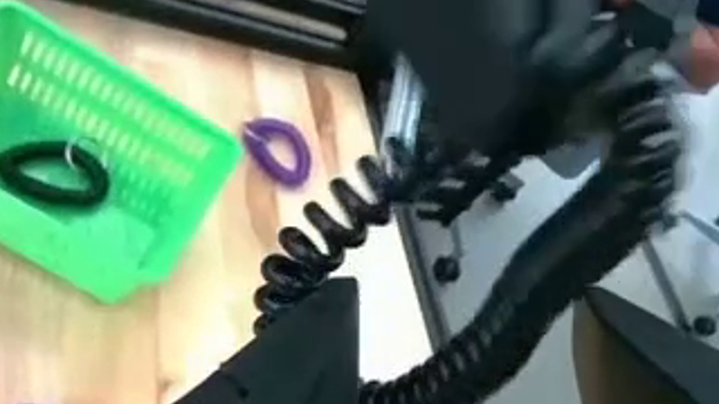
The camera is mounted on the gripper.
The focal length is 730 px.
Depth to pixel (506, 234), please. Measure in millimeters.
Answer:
It's roughly 1964 mm from the lens.
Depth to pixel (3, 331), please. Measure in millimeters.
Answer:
It's roughly 360 mm from the lens.
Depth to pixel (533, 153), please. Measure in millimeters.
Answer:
It's roughly 95 mm from the lens.
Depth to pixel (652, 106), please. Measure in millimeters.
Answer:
It's roughly 84 mm from the lens.
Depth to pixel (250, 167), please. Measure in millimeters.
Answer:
It's roughly 500 mm from the lens.
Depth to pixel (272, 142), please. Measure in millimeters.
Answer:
It's roughly 520 mm from the lens.
